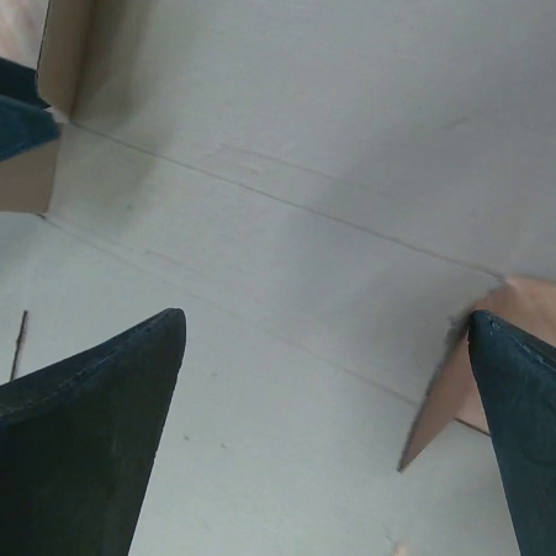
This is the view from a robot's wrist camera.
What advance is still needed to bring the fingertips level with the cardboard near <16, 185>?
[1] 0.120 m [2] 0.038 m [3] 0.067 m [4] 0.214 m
[1] 0.120 m
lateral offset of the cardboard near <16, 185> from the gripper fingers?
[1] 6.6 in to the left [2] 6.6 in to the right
[1] 6.6 in to the left
